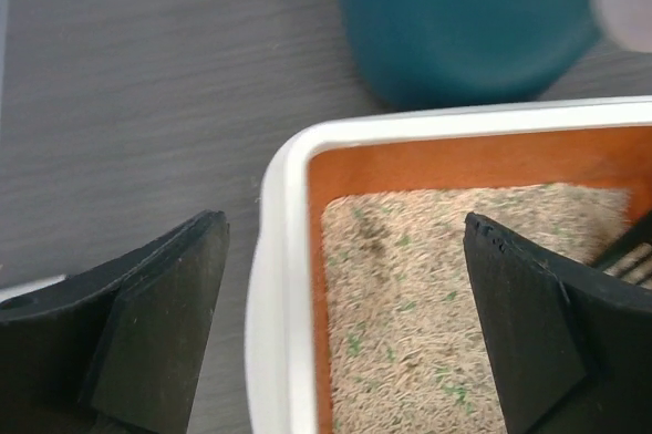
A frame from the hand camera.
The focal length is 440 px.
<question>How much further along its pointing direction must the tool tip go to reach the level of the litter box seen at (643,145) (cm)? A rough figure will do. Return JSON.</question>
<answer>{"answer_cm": 12}</answer>
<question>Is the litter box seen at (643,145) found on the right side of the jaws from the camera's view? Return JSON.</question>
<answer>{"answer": true}</answer>
